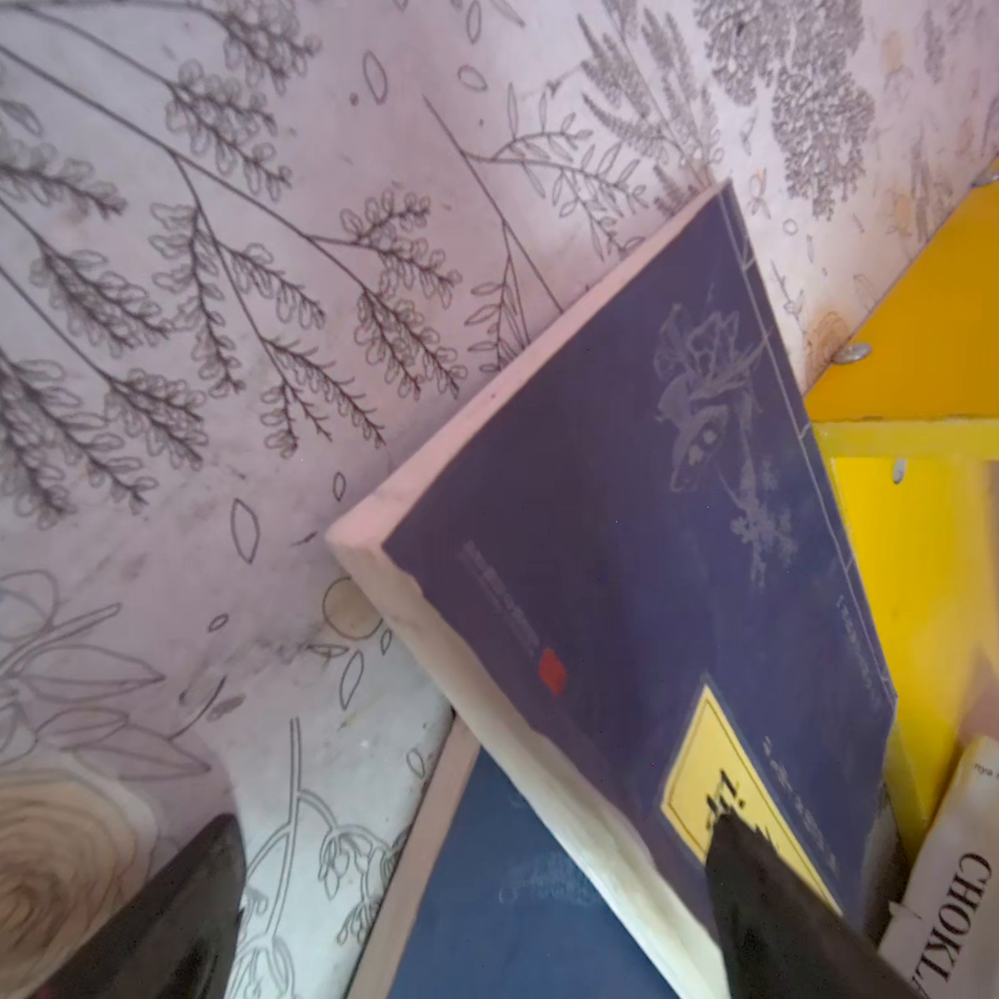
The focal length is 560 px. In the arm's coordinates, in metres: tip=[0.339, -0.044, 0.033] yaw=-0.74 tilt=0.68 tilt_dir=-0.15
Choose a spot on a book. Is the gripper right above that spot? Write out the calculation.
Book: at (598, 556)
Where the gripper would land: (403, 777)
Error right in the picture ≈ 0.031 m
Error up in the picture ≈ 0.043 m
Picture right, in the arm's axes = (cos(yaw), sin(yaw)) = (cos(-0.74), sin(-0.74)) = (0.738, -0.674)
Picture up, in the arm's axes = (-sin(yaw), cos(yaw)) = (0.674, 0.738)
Move = error right × picture right + error up × picture up = 0.031 × (0.738, -0.674) + 0.043 × (0.674, 0.738) = (0.052, 0.011) m
Goal = tip + move = (0.339, -0.044) + (0.052, 0.011) = (0.391, -0.033) m
Distance to move = √(0.052² + 0.011²) = 0.053 m
Lined up (within 0.02 m)? 0.053 ≥ 0.02, so no
